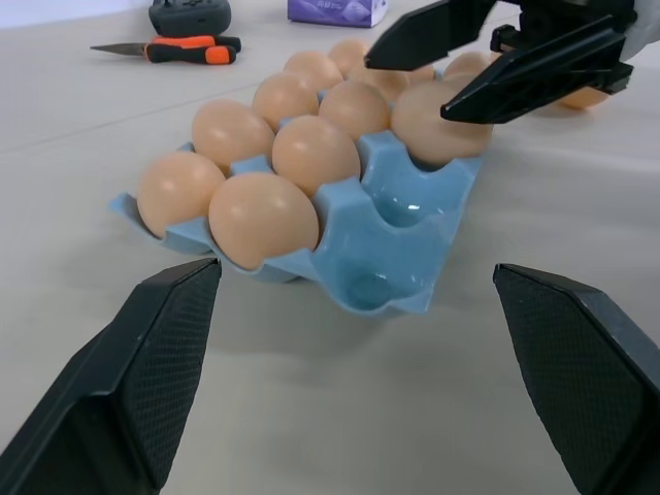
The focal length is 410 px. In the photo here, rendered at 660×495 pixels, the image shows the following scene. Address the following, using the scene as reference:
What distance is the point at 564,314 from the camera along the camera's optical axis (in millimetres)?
74

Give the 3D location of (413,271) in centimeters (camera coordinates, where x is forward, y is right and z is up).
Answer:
(16.6, 3.4, -0.9)

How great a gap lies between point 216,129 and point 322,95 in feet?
0.271

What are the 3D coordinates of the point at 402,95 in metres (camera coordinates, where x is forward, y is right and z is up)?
(0.213, 0.038, 0.081)

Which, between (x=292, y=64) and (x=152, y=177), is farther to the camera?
(x=292, y=64)

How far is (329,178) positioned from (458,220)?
0.059 metres

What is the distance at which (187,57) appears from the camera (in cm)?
41.7

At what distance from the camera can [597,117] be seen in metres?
0.311

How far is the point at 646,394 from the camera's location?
0.188ft

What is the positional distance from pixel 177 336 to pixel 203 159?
0.134 m

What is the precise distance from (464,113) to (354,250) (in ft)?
0.251

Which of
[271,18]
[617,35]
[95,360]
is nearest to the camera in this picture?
[95,360]

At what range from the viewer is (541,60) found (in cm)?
16.3

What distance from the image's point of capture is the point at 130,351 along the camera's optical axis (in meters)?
0.061

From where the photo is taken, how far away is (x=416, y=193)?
0.209 metres

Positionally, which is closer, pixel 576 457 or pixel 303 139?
pixel 576 457

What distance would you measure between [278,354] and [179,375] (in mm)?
78

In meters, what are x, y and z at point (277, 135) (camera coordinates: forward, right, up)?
(0.188, -0.024, 0.052)

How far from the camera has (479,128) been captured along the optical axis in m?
0.201

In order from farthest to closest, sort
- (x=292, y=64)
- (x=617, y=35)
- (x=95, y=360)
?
(x=292, y=64) > (x=617, y=35) > (x=95, y=360)

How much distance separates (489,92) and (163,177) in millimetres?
146

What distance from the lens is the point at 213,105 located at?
209mm

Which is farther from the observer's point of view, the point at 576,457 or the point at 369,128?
the point at 369,128
